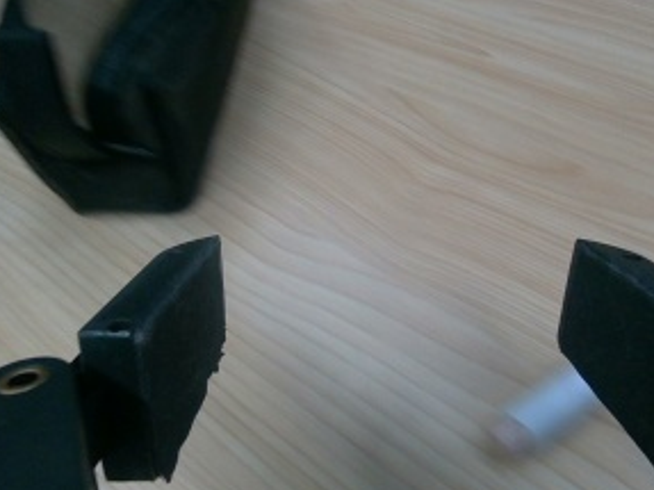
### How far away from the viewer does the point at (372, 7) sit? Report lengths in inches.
12.0 inches or so.

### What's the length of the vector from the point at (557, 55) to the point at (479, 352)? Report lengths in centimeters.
Roughly 18.5 centimeters in a straight line.

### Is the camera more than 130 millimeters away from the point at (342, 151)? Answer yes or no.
Yes

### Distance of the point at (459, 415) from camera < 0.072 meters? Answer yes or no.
No

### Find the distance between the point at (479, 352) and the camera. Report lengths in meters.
The point at (479, 352) sits about 0.161 meters away.

